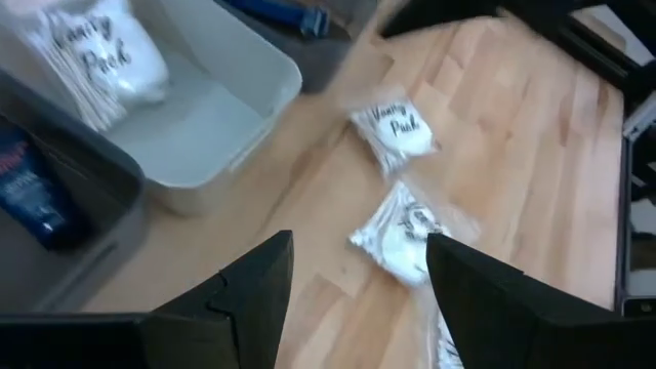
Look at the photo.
How far ahead, along the approach direction, is the dark blue tube at pixel (37, 201) from the gripper fingers, in centimeters? about 11.2 centimetres
What direction, left or right, puts the gripper in line with the dark blue tube at pixel (37, 201)? left
